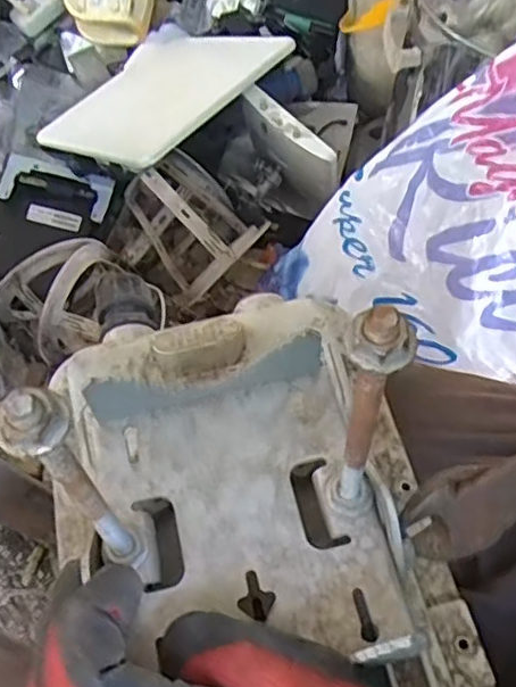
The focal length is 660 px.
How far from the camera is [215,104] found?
35.32 inches

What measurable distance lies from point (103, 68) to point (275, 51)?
13.52 inches

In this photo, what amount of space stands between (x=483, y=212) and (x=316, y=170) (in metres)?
0.383

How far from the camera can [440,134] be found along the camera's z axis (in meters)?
0.573

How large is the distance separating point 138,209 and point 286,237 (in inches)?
9.15

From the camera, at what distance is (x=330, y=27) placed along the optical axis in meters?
1.048

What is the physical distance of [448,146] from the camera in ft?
1.859

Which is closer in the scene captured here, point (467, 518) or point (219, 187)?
point (467, 518)

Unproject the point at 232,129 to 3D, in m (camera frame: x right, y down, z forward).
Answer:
(-0.042, -0.349, 1.083)

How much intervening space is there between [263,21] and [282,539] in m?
1.008

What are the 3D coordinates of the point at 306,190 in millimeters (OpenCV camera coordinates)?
(71, -227, 987)

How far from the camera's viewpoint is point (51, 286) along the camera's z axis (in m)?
0.835

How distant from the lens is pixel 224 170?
3.362ft

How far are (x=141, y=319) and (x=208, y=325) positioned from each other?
1.62 inches

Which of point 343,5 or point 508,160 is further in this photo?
point 343,5

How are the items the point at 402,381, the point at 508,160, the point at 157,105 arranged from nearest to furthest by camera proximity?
the point at 402,381 < the point at 508,160 < the point at 157,105

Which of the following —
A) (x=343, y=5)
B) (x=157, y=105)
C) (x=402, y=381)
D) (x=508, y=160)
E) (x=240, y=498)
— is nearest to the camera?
(x=240, y=498)

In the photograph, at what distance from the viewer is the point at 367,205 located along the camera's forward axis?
25.56 inches

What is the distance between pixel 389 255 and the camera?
0.636 metres

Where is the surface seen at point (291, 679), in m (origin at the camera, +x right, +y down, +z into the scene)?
(0.010, 0.097, 0.190)

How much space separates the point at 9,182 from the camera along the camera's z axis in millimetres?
946

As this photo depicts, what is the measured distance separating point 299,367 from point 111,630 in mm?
132

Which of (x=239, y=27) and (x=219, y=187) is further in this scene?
(x=239, y=27)
